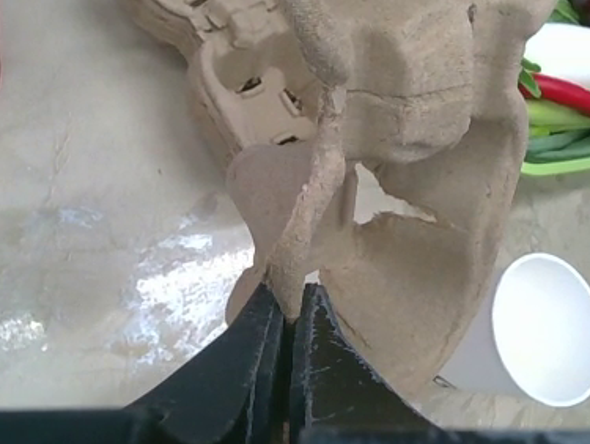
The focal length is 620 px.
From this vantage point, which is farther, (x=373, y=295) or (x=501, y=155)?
(x=373, y=295)

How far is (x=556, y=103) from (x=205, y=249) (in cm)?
29.2

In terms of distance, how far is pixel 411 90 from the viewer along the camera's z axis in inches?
4.73

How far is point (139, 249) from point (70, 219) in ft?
0.143

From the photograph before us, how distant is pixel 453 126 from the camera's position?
135mm

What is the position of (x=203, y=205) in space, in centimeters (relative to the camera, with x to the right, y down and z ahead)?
(-5.9, -1.1, 40.4)

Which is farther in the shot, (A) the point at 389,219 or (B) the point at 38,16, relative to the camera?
(B) the point at 38,16

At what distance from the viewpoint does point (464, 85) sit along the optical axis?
0.434 ft

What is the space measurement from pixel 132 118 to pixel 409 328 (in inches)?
10.48

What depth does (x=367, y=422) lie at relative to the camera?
7.3 centimetres

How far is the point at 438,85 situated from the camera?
0.126 metres

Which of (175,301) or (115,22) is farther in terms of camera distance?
(115,22)

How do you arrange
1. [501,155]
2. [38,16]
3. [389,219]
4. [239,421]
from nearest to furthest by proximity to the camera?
[239,421] → [501,155] → [389,219] → [38,16]

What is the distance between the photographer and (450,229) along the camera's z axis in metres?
0.188

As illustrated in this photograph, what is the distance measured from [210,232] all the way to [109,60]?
13.0 centimetres

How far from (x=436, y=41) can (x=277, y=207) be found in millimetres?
60

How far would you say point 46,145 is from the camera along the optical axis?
0.373m

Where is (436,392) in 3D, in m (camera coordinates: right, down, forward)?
(0.101, 0.122, 0.437)

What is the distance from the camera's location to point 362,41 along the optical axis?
0.385 feet

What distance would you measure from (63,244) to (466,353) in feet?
0.806

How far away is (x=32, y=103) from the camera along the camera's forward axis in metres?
0.376

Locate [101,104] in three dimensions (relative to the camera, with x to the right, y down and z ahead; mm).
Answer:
(-123, -75, 393)

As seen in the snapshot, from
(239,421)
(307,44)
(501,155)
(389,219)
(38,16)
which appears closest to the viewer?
(239,421)
